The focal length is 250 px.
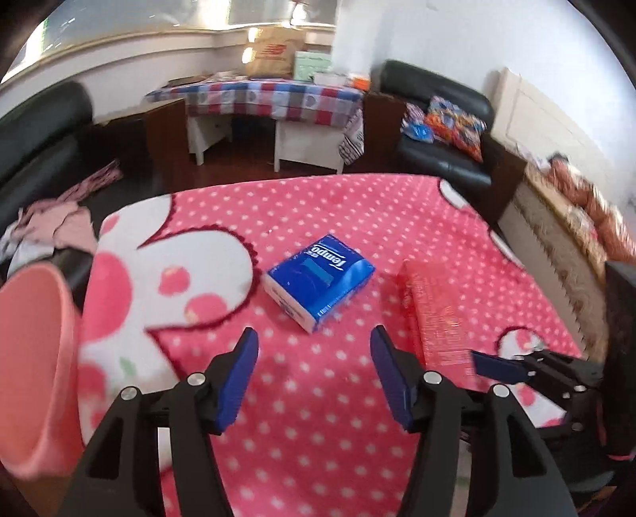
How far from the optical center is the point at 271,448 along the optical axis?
11.9 cm

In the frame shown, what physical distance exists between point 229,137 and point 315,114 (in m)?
0.893

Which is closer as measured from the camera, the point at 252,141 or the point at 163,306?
the point at 163,306

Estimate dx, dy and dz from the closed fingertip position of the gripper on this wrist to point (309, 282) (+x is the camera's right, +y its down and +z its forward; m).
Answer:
(-0.005, -0.026, 0.044)

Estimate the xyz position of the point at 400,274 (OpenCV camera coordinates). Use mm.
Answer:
(77, 4, 219)

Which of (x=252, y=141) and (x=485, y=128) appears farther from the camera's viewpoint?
(x=252, y=141)

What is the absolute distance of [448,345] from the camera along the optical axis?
6.15 inches

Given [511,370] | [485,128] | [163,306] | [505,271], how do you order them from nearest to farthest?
[511,370] < [163,306] < [505,271] < [485,128]

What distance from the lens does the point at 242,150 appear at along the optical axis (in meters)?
1.511

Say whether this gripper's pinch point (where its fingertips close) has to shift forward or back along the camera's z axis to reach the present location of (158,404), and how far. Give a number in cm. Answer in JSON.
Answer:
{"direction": "back", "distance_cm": 6.7}

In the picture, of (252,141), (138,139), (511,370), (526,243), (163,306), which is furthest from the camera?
(252,141)

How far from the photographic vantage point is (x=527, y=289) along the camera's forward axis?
23.6cm

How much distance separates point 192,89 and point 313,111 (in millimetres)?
688

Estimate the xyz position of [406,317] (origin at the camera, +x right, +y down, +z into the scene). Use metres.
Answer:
(0.077, 0.041, 0.199)

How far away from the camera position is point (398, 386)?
0.251 ft

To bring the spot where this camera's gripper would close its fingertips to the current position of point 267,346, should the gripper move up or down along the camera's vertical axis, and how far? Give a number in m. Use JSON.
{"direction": "down", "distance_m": 0.019}

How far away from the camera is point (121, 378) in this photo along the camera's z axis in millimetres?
122

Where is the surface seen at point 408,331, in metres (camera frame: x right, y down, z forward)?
(0.076, 0.051, 0.190)

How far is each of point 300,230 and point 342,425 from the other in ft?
0.602

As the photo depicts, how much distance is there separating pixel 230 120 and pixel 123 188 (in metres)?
1.290

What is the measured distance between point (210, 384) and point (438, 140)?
140.6 cm

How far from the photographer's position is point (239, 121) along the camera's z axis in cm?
151.6

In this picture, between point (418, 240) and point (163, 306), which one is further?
point (418, 240)

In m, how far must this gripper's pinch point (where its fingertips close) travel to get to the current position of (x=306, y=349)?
0.045

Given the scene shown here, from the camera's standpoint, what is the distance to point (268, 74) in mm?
1117

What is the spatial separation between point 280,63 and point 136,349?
1.604 metres

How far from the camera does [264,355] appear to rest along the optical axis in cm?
16.1
